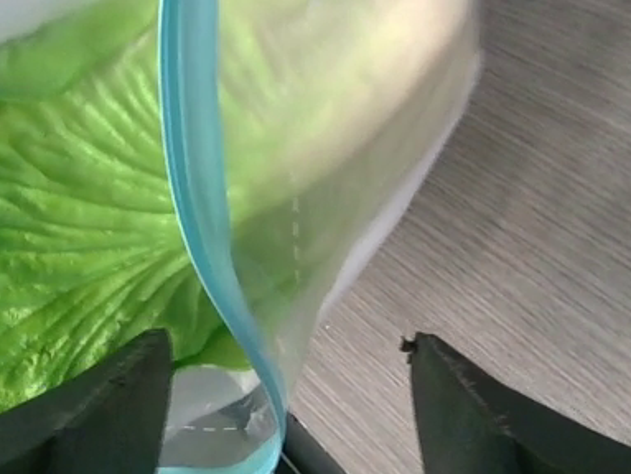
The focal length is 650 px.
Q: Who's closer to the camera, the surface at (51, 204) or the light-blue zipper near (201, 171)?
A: the light-blue zipper near (201, 171)
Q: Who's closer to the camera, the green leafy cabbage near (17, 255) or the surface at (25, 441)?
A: the surface at (25, 441)
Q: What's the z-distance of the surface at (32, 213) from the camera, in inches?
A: 5.4 inches
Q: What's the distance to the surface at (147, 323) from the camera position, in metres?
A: 0.144 metres
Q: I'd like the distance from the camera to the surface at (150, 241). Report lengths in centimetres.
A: 14.2 centimetres
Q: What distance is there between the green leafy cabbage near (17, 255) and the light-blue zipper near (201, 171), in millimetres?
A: 51 millimetres
